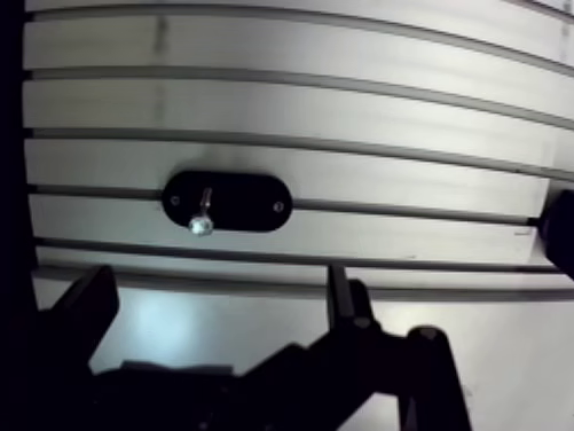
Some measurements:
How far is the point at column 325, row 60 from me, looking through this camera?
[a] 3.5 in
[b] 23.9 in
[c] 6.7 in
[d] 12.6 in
d
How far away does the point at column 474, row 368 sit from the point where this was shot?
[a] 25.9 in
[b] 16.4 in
b
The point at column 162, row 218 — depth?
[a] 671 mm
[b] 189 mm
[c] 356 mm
c
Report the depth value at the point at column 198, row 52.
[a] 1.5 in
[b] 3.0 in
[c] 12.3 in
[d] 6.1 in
c
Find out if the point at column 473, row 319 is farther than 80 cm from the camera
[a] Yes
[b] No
b
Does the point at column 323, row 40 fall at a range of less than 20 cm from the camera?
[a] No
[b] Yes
a
